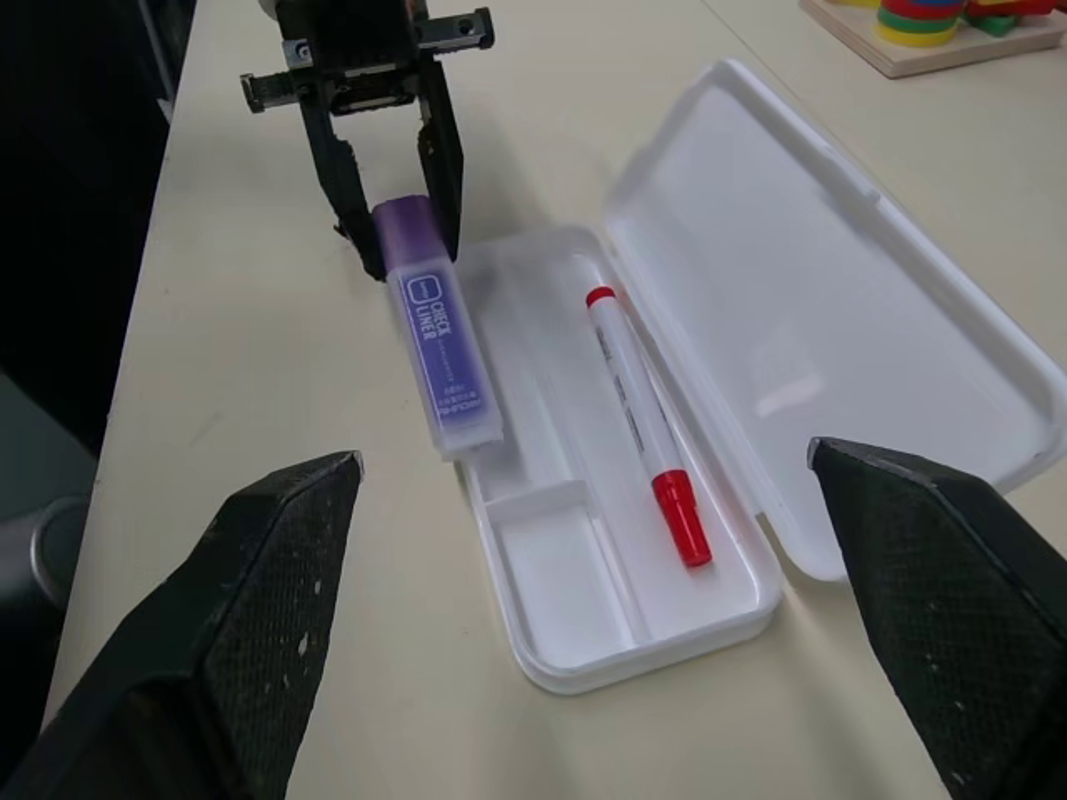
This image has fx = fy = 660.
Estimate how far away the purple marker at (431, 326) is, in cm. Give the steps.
Actual size ~ 2.4 cm
Opposite edges: (406, 334), (468, 315)
Size in the image = sqrt((468 - 406)**2 + (334 - 315)**2) = 65 px
Distance from the camera = focal length * actual size / size in the image = 660 * 2.4 / 65 = 24.4 cm
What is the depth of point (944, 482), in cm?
7.3
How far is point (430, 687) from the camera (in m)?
0.203
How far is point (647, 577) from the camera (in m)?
0.219
